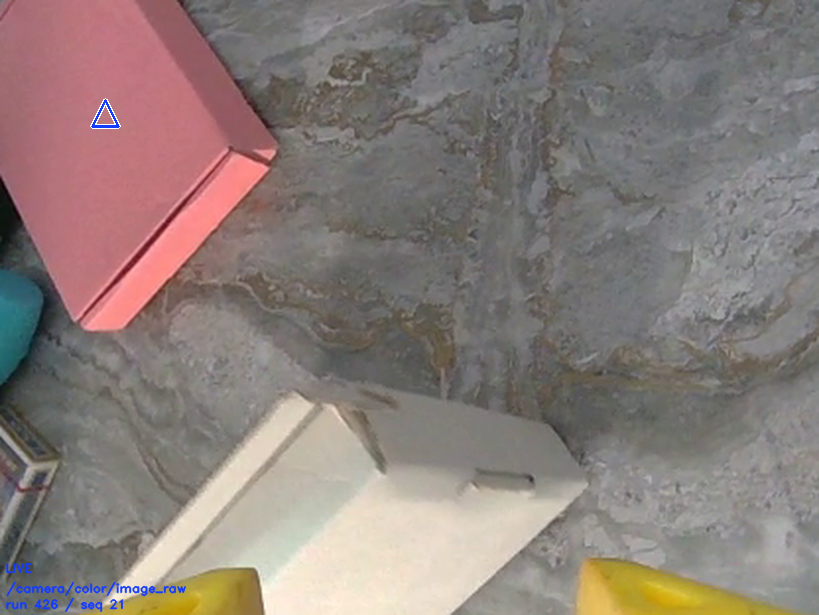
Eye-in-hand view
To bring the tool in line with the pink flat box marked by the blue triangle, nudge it left.
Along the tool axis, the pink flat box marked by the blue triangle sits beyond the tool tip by 0.34 metres.
